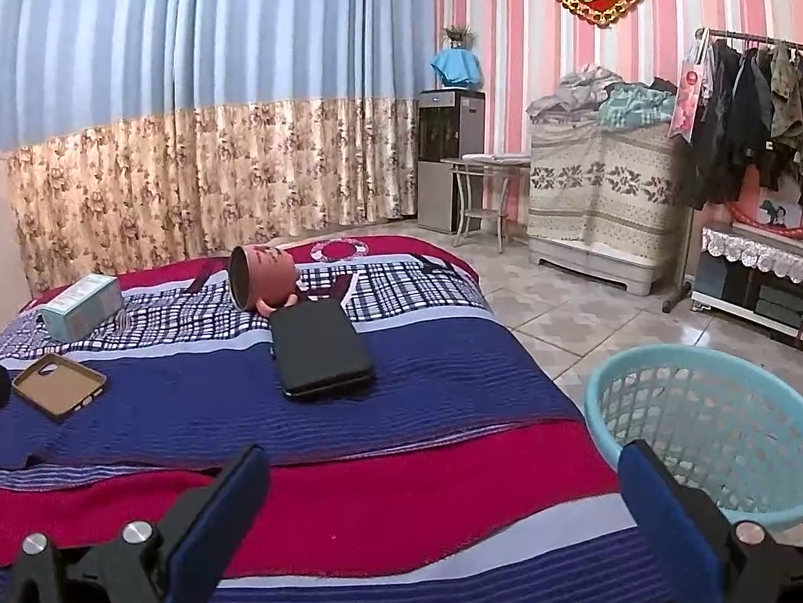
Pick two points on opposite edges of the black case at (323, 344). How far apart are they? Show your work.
Real span ≈ 8.0 cm
Edges: (275, 358), (358, 334)
Span in pixels = √((358 - 275)² + (358 - 334)²) = 86 px
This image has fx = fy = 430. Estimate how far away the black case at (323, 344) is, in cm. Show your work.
Distance = focal length × real span / span in pixels = 430 × 8.0 / 86 = 40.0 cm
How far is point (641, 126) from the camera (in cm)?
164.1
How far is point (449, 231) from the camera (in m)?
2.949
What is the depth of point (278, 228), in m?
2.657
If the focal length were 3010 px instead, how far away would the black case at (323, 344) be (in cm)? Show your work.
Distance = focal length × real span / span in pixels = 3010 × 8.0 / 86 = 280.0 cm
